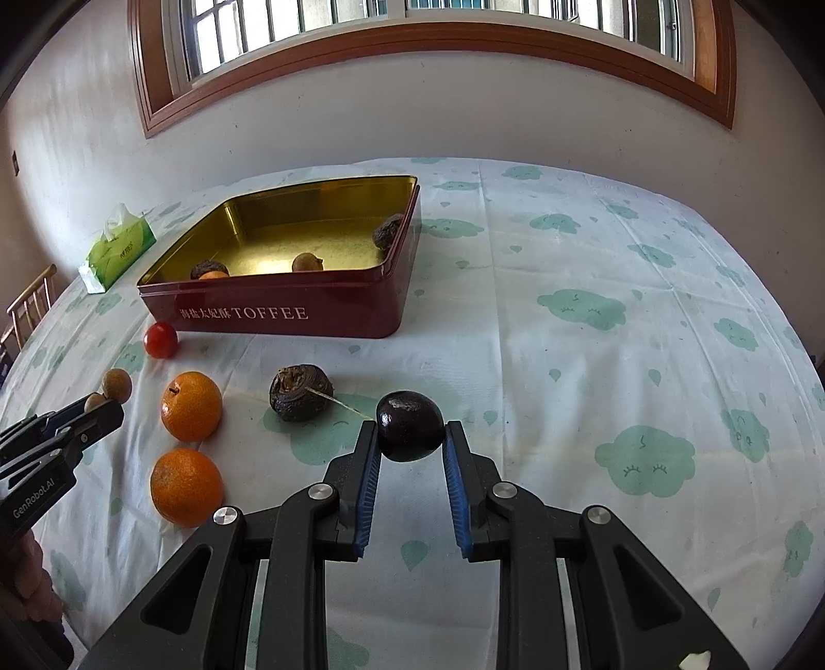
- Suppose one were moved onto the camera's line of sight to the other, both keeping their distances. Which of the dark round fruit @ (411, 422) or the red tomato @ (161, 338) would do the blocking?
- The dark round fruit.
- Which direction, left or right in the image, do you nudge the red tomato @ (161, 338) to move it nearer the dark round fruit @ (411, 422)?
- Right.
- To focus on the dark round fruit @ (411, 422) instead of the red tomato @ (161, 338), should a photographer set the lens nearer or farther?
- Nearer.
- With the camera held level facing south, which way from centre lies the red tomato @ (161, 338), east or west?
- East.
